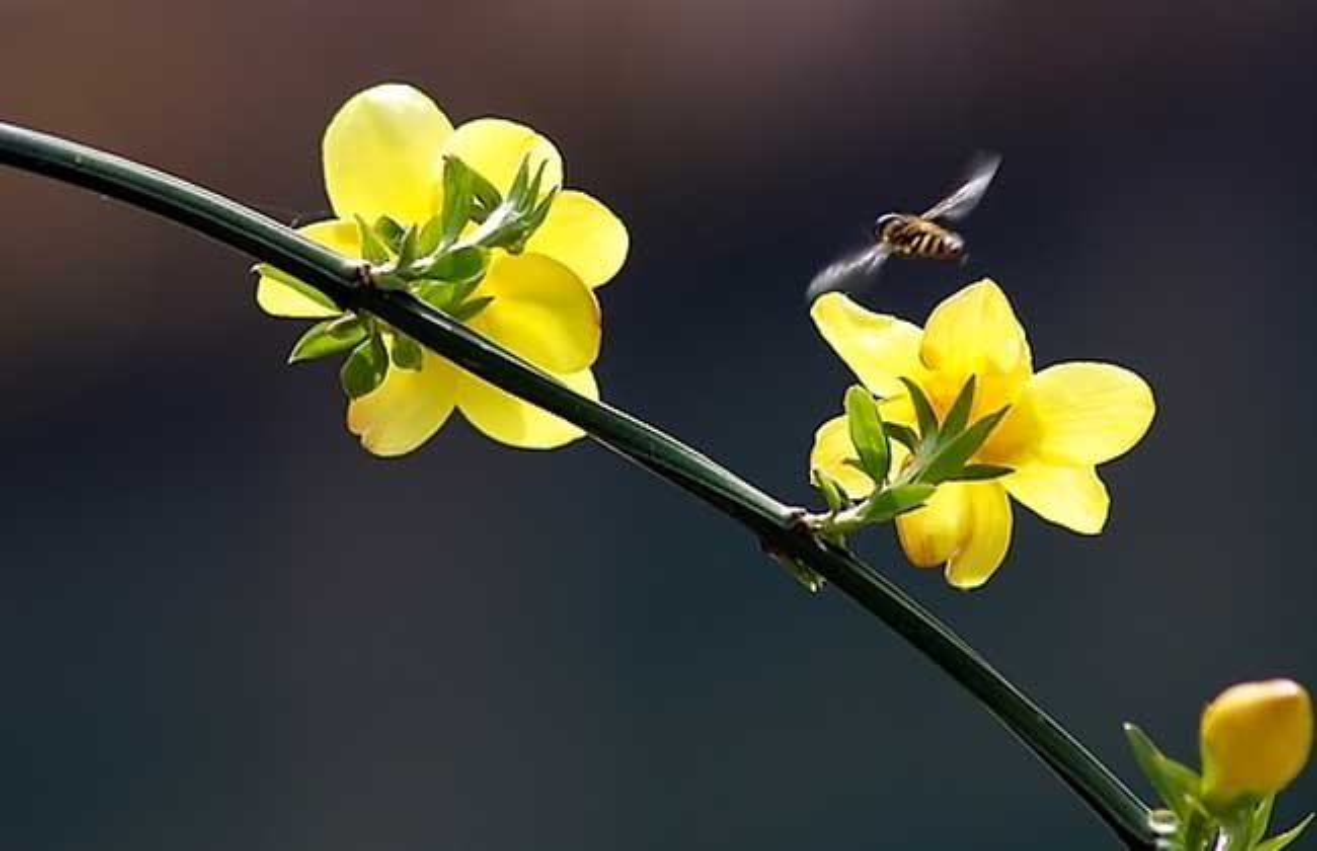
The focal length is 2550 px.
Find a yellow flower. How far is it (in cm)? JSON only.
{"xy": [521, 286], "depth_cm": 25.3}
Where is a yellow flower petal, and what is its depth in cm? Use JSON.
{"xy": [1082, 412], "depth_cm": 25.7}
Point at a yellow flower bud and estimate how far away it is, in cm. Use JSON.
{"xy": [1255, 740], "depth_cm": 21.1}
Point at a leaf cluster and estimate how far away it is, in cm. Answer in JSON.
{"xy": [424, 270], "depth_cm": 23.8}
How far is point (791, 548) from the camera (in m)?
0.237
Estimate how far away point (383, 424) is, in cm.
25.6
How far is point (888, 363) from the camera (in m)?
0.262
